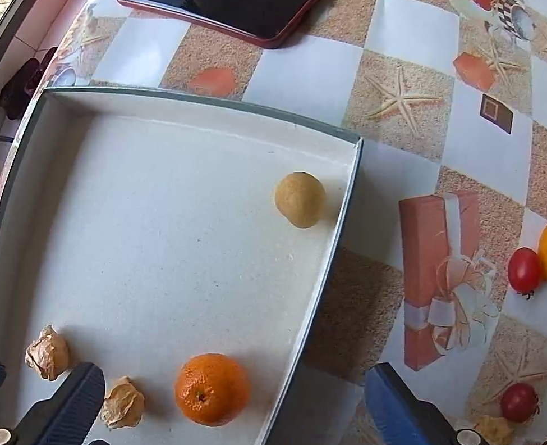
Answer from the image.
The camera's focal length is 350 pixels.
Where along the depth axis is point (188, 384), counting from the camera? Tell me briefly.
14.3 centimetres from the camera.
Where along the depth axis is point (341, 373), counting from the camera? Tell me briefly.
16.5 centimetres from the camera.
Where along the depth axis is point (265, 113), counting from the camera? Tell me briefly.
16.1 centimetres from the camera.
Where along the depth axis is point (90, 407), counting from the camera? Tell me briefly.
8.2 centimetres from the camera.
Where along the depth axis is point (96, 243), counting from the camera? Tell me briefly.
19.0 centimetres from the camera.
Where along the depth axis is point (240, 10), counting from the camera? Tell me briefly.
20.3 centimetres from the camera.
please estimate depth for point (293, 292)
Tell me briefly.
The camera is 17.3 centimetres from point (293, 292).
Point (293, 292) is how far from point (265, 113)? Tell me briefly.
Just about 9.0 centimetres.
